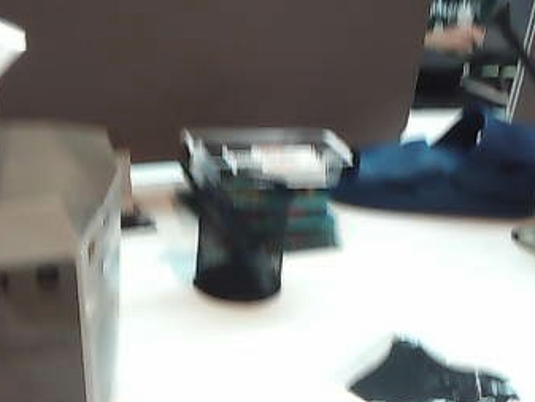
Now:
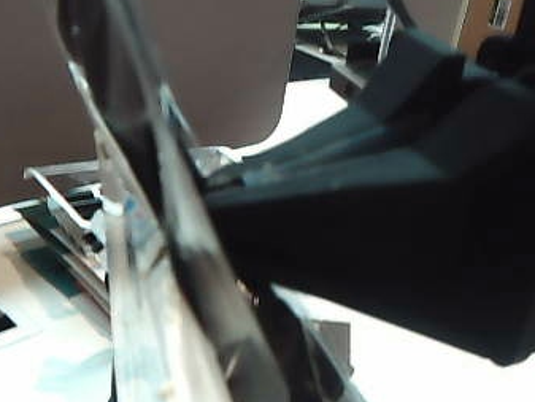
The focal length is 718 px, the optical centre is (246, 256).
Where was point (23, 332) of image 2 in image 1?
[159, 234]
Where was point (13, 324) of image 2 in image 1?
[155, 228]
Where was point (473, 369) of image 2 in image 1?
[475, 307]
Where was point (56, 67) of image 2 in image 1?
[217, 70]
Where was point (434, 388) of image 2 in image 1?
[433, 311]
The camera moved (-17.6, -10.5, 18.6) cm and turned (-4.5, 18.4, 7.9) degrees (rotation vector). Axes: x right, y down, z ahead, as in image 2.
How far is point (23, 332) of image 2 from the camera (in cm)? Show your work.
Match in image 1: (159, 234)
Lens distortion: small
Corrected for the turn = (159, 234) rotated by (4.5, -18.4, -7.9) degrees = (-101, 203)
Disparity in y = 203 - 332 = -129 px
Pixels from centre = 203 - 256 = -53 px
Depth = (focal length * move down - pixels from centre * move ahead) / disparity = (718 * (-10.5) - (-53) * 18.6) / (-129) = (-7539 - (-985.8)) / (-129) = -6553.2 / (-129) = 50.8 cm
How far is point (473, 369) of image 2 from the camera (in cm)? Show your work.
Match in image 1: (475, 307)
Lens distortion: small
Corrected for the turn = (475, 307) rotated by (4.5, -18.4, -7.9) degrees = (238, 234)
Disparity in x = 238 - 473 = -235 px
Pixels from centre = 238 - 246 = -8 px
Depth = (focal length * move right - pixels from centre * move ahead) / disparity = (718 * (-17.6) - (-8) * 18.6) / (-235) = (-12636.8 - (-148.8)) / (-235) = -12488 / (-235) = 53.1 cm
